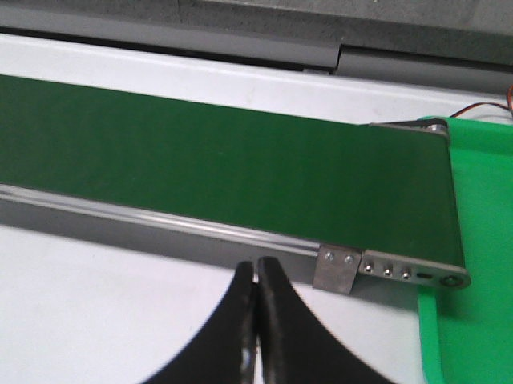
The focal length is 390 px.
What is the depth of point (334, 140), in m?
0.387
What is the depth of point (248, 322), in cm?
8.2
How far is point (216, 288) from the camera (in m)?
0.360
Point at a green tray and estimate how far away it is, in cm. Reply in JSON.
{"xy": [466, 323], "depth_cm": 33.7}
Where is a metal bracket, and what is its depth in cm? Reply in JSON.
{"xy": [337, 262], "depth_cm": 31.7}
